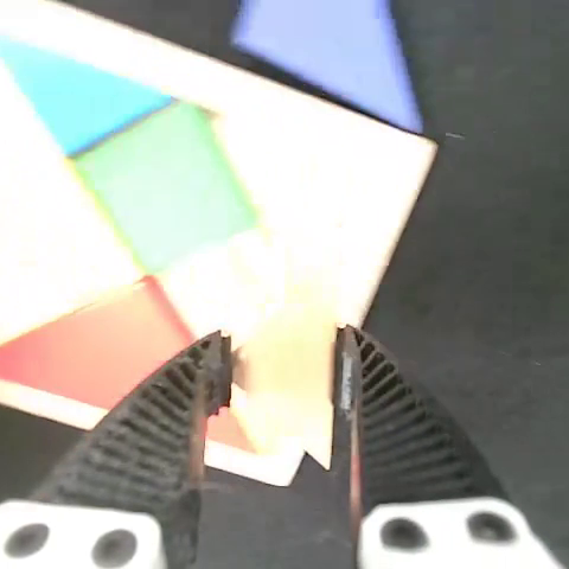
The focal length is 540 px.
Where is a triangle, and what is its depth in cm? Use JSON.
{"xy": [83, 103], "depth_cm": 13.7}
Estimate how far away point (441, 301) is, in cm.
15.9
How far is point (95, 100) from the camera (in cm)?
13.7
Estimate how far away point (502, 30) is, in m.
0.13
